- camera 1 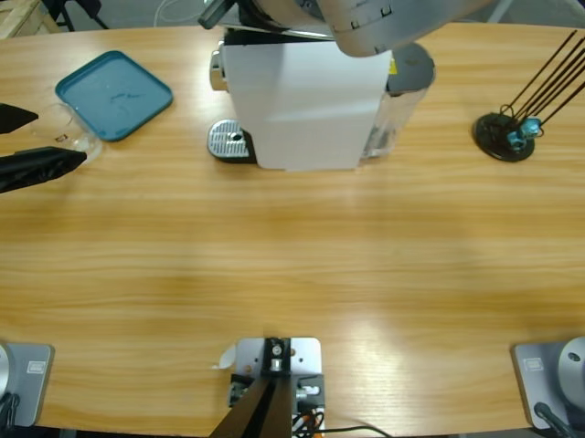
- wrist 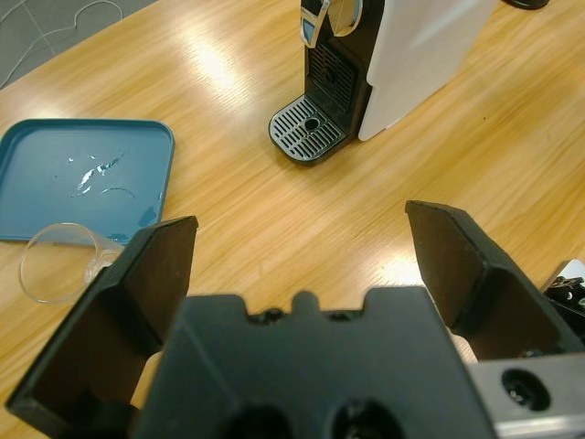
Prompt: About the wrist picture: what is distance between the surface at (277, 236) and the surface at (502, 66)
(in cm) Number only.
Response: 42.8

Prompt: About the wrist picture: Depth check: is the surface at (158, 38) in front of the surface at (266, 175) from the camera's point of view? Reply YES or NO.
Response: NO

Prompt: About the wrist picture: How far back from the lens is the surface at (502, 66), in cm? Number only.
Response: 40.3

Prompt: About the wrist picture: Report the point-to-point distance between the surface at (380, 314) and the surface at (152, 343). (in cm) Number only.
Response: 7.2

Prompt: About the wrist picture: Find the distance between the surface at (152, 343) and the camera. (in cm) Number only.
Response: 8.5

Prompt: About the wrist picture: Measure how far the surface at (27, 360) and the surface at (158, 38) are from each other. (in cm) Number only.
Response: 46.7

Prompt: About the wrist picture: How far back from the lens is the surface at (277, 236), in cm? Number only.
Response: 32.6

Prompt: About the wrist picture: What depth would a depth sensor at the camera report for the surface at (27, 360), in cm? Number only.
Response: 28.5

